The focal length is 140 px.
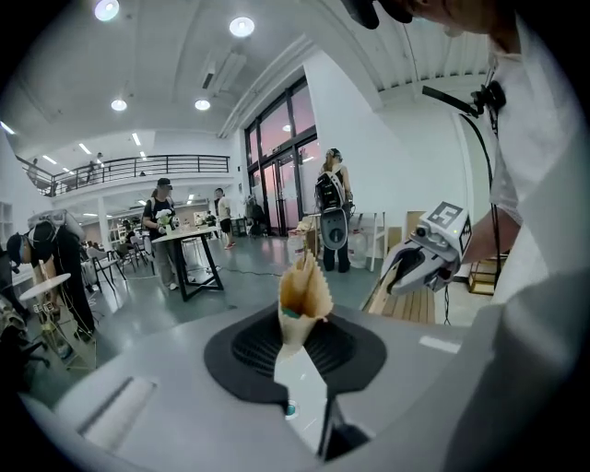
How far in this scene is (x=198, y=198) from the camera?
5902 mm

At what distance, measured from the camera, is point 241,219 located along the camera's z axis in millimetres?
5588

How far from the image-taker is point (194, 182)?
15.637 feet

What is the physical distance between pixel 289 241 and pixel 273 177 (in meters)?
2.784

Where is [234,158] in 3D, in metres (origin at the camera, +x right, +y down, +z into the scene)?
(-2.527, -3.315, 5.406)

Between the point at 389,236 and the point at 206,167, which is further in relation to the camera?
the point at 206,167

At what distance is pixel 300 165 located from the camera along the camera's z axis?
11.305 feet

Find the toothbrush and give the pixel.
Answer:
(287, 313)

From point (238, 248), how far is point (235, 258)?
3.026ft

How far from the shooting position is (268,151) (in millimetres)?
4050

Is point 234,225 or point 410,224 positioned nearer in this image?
point 410,224

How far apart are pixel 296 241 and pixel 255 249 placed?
4.755ft

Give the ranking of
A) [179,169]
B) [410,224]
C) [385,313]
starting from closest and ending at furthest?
1. [385,313]
2. [410,224]
3. [179,169]

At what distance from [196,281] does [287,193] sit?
3.239m

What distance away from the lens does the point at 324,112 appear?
2.262m

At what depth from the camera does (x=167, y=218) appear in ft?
3.678

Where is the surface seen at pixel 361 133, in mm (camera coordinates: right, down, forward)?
(1178, -1711, 1919)

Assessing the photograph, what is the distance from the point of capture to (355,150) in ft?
6.856
